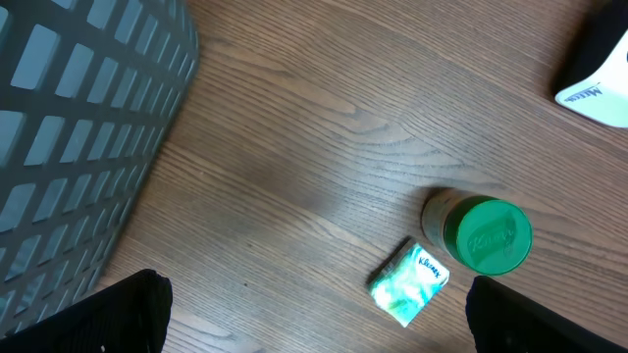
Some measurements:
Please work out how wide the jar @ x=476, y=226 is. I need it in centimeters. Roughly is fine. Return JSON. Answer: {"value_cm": 6}
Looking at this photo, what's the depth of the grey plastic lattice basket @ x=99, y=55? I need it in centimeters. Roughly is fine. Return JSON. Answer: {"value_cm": 16}
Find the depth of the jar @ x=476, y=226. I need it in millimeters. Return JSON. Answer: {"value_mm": 263}
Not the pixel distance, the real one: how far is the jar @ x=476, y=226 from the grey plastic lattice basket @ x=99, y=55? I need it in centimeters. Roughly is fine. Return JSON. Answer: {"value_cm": 28}
